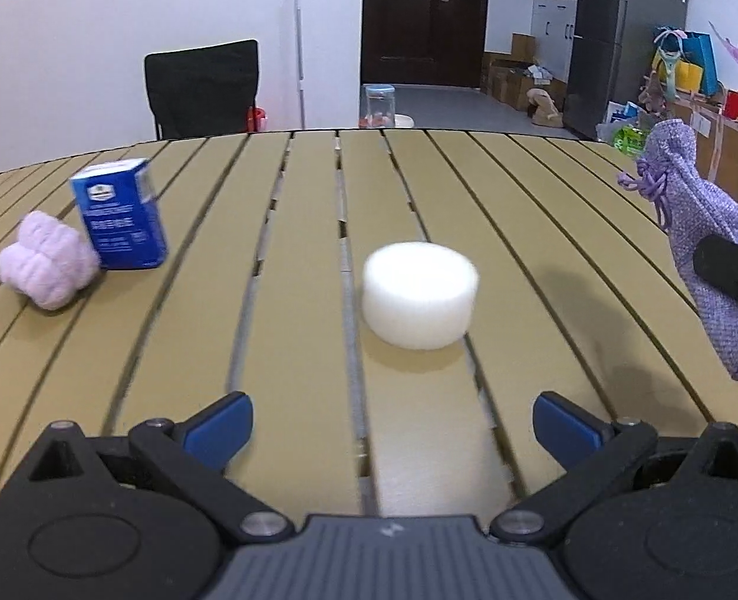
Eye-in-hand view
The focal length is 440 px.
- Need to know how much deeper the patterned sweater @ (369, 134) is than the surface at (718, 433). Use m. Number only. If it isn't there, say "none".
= none
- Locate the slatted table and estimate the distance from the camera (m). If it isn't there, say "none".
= (303, 225), 0.34 m
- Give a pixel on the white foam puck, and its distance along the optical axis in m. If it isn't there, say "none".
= (419, 301), 0.21 m
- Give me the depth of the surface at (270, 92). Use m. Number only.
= 1.58
